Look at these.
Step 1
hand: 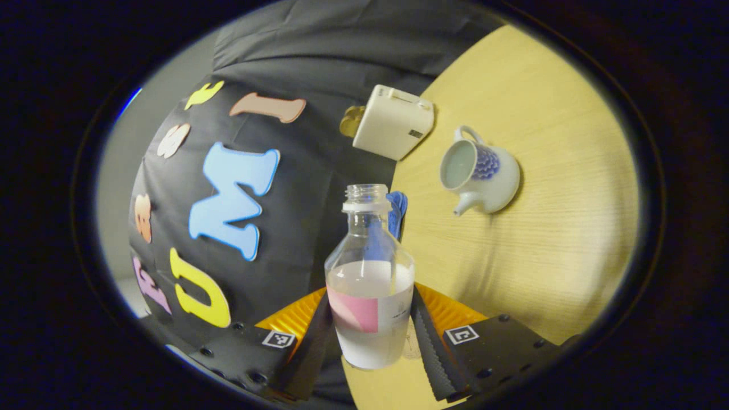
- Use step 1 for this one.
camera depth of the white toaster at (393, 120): 354 millimeters
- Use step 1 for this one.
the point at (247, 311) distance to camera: 434 millimeters
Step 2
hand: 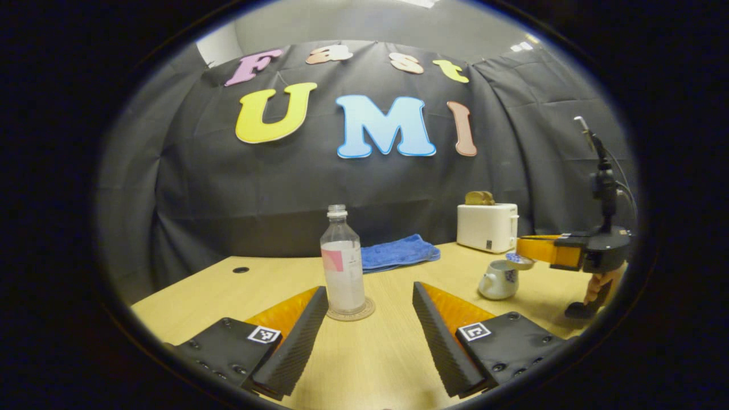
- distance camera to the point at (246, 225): 579 millimeters
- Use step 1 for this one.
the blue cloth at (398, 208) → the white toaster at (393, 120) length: 244 millimeters
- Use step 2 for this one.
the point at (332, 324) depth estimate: 242 millimeters
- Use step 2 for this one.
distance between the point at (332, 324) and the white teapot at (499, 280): 299 millimeters
